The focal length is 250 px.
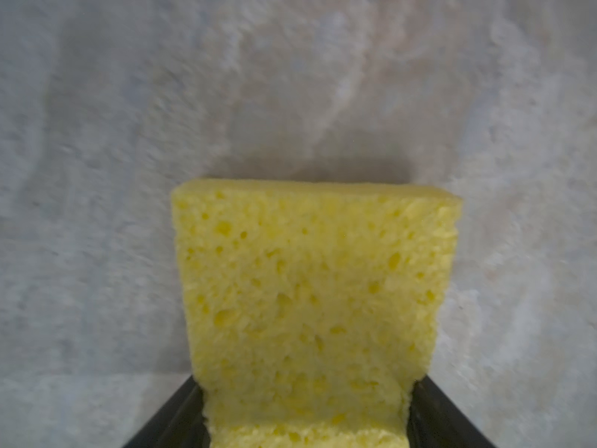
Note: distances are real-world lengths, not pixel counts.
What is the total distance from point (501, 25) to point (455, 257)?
71mm

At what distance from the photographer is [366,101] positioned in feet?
0.257

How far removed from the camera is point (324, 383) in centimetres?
7.7

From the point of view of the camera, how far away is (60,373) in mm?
96

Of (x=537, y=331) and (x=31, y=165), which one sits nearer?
(x=31, y=165)

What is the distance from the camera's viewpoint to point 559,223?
94 millimetres

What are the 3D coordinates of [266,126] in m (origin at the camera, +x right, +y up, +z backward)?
(-0.010, 0.028, -0.078)

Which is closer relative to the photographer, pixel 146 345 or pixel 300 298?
pixel 300 298

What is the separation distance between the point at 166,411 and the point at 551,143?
146 millimetres

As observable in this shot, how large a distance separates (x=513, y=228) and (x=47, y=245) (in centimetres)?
16.3

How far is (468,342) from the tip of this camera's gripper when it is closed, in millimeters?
73

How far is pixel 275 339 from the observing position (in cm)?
7.4

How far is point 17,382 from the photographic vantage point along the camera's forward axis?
0.315ft

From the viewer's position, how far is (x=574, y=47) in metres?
0.077

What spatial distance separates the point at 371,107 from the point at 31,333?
13.6 cm

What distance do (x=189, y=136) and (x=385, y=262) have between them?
0.066m

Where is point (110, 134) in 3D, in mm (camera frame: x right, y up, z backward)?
(-54, 24, -75)

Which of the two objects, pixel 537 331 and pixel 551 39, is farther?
pixel 537 331

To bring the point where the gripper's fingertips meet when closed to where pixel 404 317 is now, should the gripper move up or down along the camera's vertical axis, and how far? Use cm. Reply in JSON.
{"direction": "up", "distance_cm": 2.7}

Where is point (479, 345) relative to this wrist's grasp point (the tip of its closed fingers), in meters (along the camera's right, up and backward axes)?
(0.078, 0.002, -0.015)

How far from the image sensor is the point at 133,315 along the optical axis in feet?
0.298

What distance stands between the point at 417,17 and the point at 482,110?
0.034 m

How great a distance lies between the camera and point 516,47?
0.077m

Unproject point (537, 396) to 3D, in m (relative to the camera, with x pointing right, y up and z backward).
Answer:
(0.120, -0.081, -0.118)

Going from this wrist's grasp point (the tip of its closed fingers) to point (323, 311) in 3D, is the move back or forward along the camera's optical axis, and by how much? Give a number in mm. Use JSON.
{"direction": "back", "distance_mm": 22}
